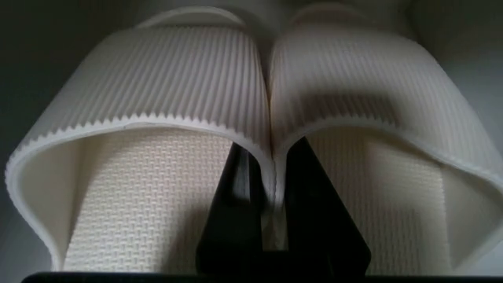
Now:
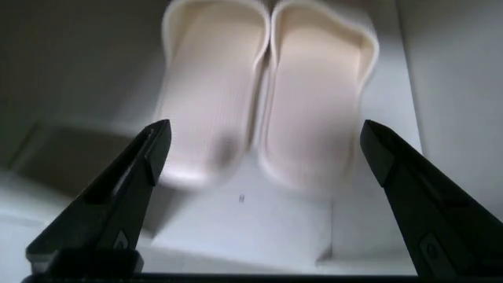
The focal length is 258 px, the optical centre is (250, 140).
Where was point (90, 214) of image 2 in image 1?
on the gripper
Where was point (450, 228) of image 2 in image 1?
on the gripper
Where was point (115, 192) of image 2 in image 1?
on the gripper
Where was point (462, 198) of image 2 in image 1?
on the gripper
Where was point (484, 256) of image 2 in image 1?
on the gripper
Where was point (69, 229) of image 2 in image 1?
on the gripper
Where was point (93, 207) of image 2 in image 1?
on the gripper
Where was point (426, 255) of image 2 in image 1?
on the gripper
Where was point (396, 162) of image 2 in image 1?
on the gripper
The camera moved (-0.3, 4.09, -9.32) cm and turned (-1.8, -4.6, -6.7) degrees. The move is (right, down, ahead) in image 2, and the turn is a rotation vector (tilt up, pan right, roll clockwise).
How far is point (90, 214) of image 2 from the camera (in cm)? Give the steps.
In image 1: it moves with the camera, so can't triangulate
Depth ≈ 7.0 cm
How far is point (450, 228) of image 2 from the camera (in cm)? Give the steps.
In image 1: it moves with the camera, so can't triangulate
Depth ≈ 7.0 cm
